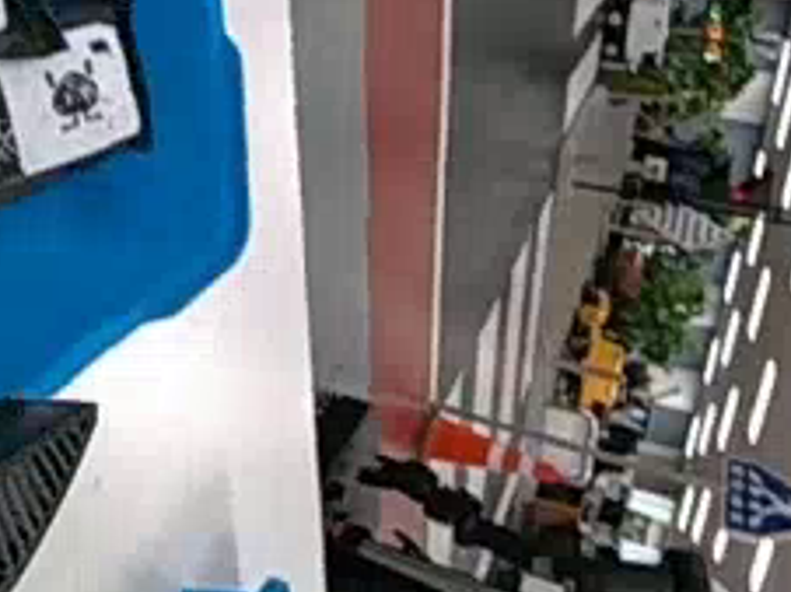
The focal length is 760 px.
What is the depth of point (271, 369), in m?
0.664
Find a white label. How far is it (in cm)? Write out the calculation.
Location: (68, 89)
Opposite edges: (53, 54), (87, 157)
Size in the image = √((87 − 53)² + (157 − 54)²) = 108 px
True size ≈ 5.0 cm
Distance = focal length × true size / size in the image = 760 × 5.0 / 108 = 35.2 cm
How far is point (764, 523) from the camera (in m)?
3.386
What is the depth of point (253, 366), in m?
0.631
